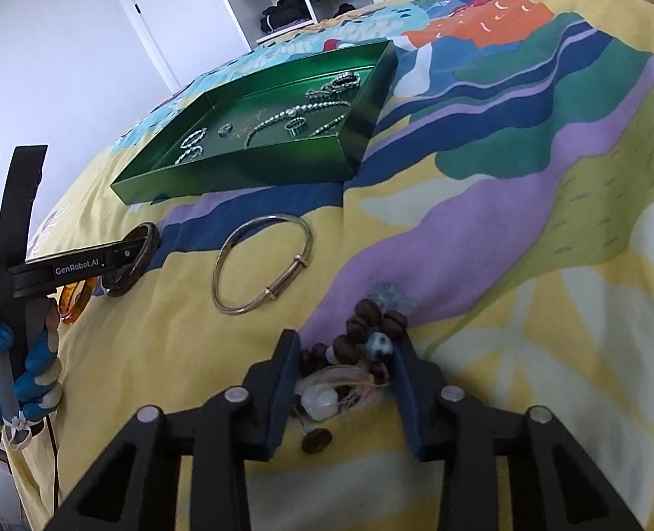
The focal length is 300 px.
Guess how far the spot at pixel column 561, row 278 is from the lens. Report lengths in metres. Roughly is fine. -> 0.09m
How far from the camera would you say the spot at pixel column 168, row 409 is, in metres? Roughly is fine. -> 0.13m
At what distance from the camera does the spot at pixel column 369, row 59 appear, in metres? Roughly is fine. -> 0.29m
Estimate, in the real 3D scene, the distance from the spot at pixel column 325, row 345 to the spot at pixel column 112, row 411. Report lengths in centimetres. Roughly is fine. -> 15cm
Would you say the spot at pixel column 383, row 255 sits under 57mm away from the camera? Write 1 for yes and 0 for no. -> 0
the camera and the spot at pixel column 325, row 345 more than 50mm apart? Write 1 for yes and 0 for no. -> 1
